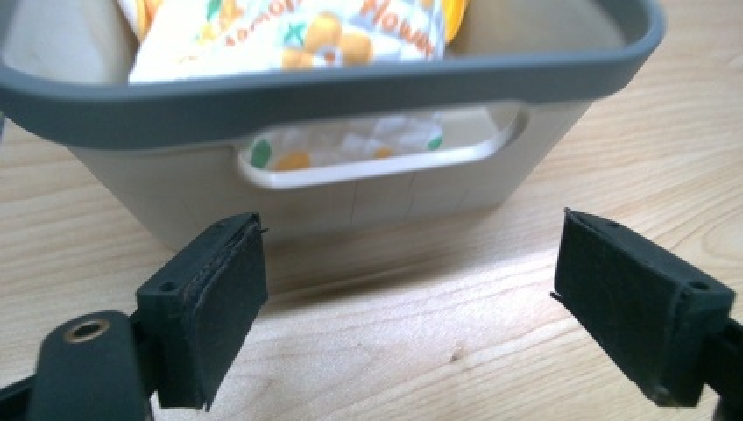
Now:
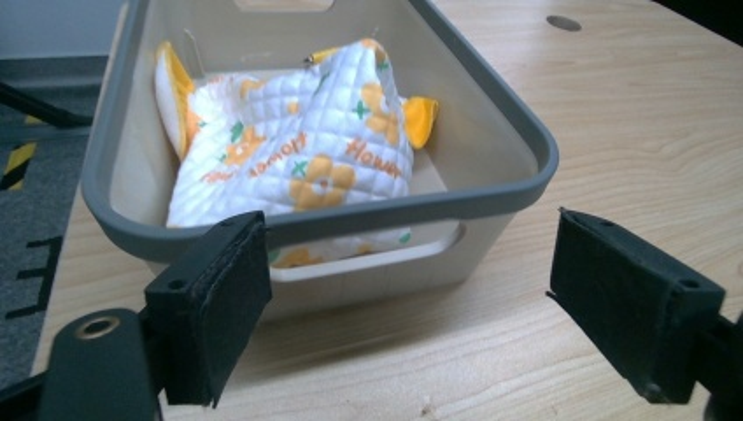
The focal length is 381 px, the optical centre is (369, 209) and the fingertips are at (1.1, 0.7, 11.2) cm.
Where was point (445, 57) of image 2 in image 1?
out of view
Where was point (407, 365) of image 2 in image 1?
[432, 303]
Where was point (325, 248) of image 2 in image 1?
[330, 152]
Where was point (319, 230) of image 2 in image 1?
[325, 107]
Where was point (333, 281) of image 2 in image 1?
[343, 193]
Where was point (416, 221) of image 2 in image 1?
[460, 103]
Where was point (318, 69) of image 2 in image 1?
out of view
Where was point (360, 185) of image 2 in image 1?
[379, 61]
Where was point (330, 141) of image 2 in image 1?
out of view
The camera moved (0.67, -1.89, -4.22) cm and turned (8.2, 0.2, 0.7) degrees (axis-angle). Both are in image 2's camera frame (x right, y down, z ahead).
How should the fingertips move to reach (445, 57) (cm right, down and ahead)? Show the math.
In image 1: out of view, so can't triangulate
Depth ~ 25.0 cm
Right of the camera = (x - centre x) * depth / focal length = (445 - 369) * 25.0 / 381 = 5.0 cm
Down from the camera = (y - centre y) * depth / focal length = (57 - 209) * 25.0 / 381 = -10.0 cm
Offset = (right, down, depth) - fingertips = (5.0, -10.0, 25.0) - (1.1, 0.7, 11.2) = (3.9, -10.7, 13.8) cm
Is that point where the fingertips would close? no
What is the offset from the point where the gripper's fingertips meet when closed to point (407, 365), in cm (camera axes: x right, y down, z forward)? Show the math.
In image 1: (432, 303)
Lens distortion: small
Corrected for the turn = (432, 303) rotated by (-8.2, -0.2, -0.7) degrees = (435, 362)
Shift in x = 435 - 407 = 28 px
Pixels from centre = 435 - 369 = 66 px
Depth = (focal length * move right - pixels from centre * move ahead) / shift = (381 * 0.67 - 66 * (-4.22)) / 28 = (255.27 - (-278.52)) / 28 = 533.79 / 28 = 19.1 cm
Right of the camera = (x - centre x) * depth / focal length = (407 - 369) * 19.1 / 381 = 1.9 cm
Down from the camera = (y - centre y) * depth / focal length = (365 - 209) * 19.1 / 381 = 7.8 cm
Offset = (right, down, depth) - fingertips = (1.9, 7.8, 19.1) - (1.1, 0.7, 11.2) = (0.8, 7.1, 7.9) cm
Is that point where the fingertips would close? no
